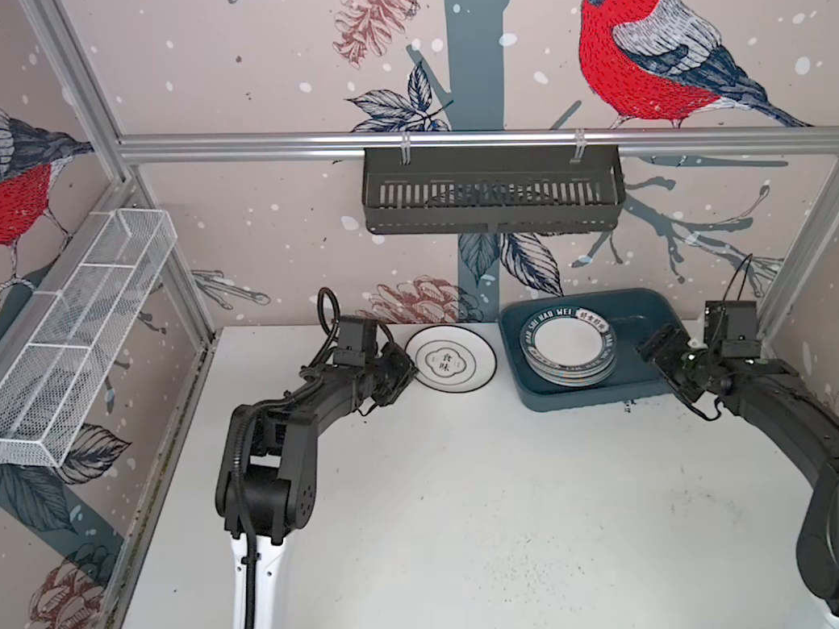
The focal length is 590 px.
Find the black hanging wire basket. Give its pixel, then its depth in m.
(454, 190), 1.075 m
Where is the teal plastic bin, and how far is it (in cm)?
(536, 392), 107.6 cm
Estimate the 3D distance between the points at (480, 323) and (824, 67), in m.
0.71
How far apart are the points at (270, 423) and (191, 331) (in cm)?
67.5
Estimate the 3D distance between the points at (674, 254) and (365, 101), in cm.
64.1
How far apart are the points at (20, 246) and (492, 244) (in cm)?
74.1
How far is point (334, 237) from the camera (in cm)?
110.6
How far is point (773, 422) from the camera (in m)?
0.63
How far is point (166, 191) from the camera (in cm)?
102.8
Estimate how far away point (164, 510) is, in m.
0.97
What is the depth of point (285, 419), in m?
0.66
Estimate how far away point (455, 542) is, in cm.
92.6
